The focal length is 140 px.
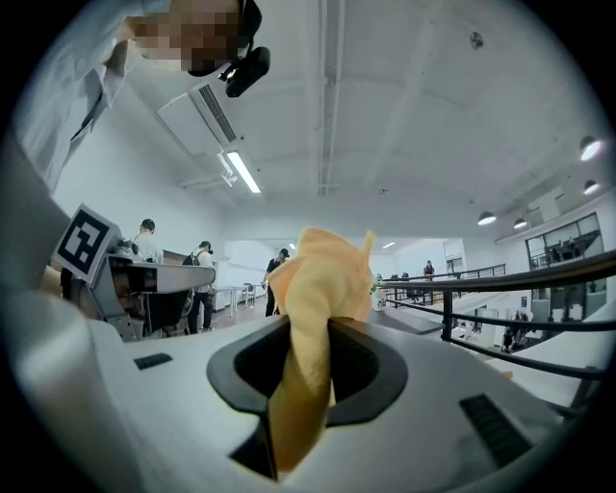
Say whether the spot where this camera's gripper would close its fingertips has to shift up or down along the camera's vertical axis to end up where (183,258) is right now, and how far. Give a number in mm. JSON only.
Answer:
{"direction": "down", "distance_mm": 265}

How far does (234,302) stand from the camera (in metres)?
3.926

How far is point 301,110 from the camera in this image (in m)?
1.743

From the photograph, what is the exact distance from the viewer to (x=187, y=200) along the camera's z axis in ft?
8.507

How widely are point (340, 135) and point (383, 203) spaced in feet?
7.719

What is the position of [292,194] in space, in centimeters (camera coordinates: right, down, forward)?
(-50.3, -144.9, 404.9)

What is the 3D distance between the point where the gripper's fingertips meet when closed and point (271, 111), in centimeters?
269.2

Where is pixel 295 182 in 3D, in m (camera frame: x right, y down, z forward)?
(-0.348, -1.586, 3.555)

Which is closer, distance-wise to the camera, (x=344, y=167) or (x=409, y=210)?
(x=344, y=167)

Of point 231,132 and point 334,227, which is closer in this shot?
point 231,132

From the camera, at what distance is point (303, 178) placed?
3.420 meters

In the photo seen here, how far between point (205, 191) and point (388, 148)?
4392mm

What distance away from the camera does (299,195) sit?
403.9 centimetres

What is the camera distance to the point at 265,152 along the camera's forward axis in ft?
8.257

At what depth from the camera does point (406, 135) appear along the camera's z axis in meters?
2.097

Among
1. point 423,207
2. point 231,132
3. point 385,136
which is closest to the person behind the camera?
point 231,132

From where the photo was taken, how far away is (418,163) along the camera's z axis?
272.0 centimetres

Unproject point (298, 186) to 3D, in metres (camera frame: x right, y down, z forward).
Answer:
(-0.285, -1.547, 3.720)

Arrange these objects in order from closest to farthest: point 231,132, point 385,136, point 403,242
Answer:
point 231,132 → point 385,136 → point 403,242

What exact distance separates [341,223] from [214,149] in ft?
10.632

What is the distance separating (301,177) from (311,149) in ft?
3.353

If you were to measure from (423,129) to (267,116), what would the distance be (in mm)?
2816

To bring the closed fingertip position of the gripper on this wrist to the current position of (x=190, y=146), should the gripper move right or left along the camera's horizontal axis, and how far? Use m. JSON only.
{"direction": "left", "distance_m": 1.712}

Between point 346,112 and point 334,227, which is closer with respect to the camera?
point 346,112

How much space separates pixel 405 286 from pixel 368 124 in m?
2.608

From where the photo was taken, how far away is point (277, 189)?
3.780 meters

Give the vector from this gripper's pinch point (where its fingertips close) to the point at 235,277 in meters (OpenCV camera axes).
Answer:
(-2.464, 1.072, 4.355)
